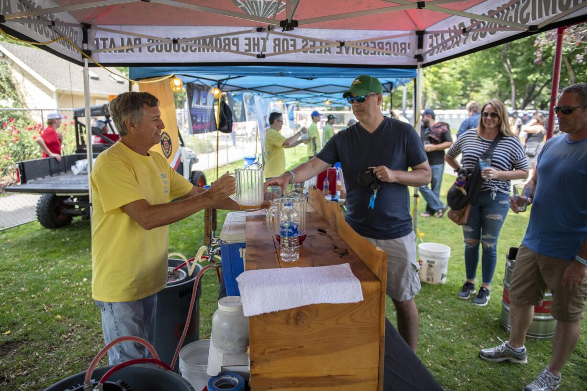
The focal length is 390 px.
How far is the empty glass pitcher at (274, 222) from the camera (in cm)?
179.9
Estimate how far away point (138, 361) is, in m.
1.24
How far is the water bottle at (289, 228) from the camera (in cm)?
159.0
